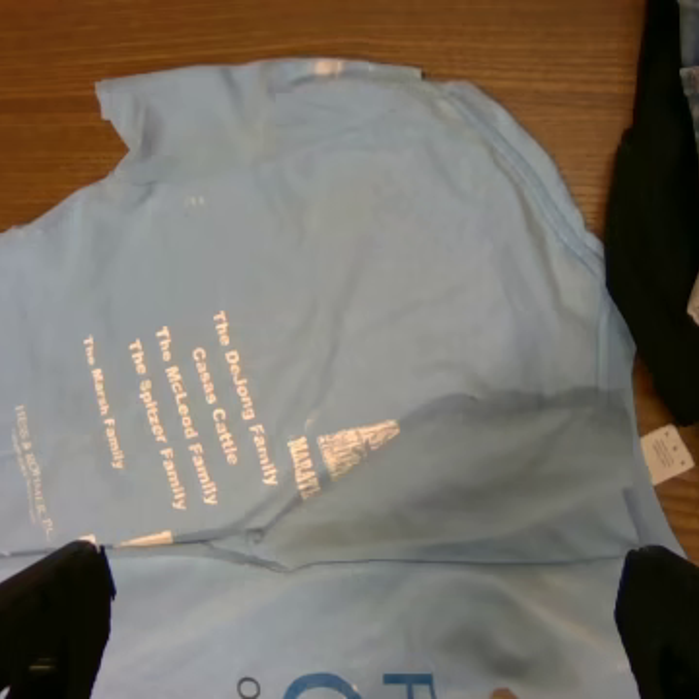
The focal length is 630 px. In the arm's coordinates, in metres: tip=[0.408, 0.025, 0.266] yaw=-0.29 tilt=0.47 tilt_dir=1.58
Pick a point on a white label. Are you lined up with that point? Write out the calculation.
White label: at (668, 459)
Going straight down, the gripper lands at: (438, 417)
Offset right in the image ≈ 0.126 m
Offset up in the image ≈ -0.021 m
Image right, in the arm's axes = (cos(yaw), sin(yaw)) = (cos(-0.29), sin(-0.29)) = (0.958, -0.286)
Image up, in the arm's axes = (-sin(yaw), cos(yaw)) = (0.286, 0.958)
Move = offset right * image right + offset up * image up = 0.126 * (0.958, -0.286) + (-0.021) * (0.286, 0.958) = (0.115, -0.056) m
Target = tip + move = (0.408, 0.025) + (0.115, -0.056) = (0.523, -0.031) m
Length of the move = sqrt(0.115^2 + (-0.056)^2) = 0.128 m
Lined up (within 0.02 m)? 0.128 >= 0.02, so no
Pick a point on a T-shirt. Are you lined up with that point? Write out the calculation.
T-shirt: at (263, 375)
Going straight down, the gripper lands at: (438, 417)
Offset right in the image ≈ -0.107 m
Offset up in the image ≈ 0.023 m
Image right, in the arm's axes = (cos(yaw), sin(yaw)) = (cos(-0.29), sin(-0.29)) = (0.958, -0.286)
Image up, in the arm's axes = (-sin(yaw), cos(yaw)) = (0.286, 0.958)
Move = offset right * image right + offset up * image up = -0.107 * (0.958, -0.286) + 0.023 * (0.286, 0.958) = (-0.096, 0.053) m
Target = tip + move = (0.408, 0.025) + (-0.096, 0.053) = (0.312, 0.078) m
Length of the move = sqrt((-0.096)^2 + 0.053^2) = 0.110 m
Lined up (within 0.02 m)? 0.110 >= 0.02, so no
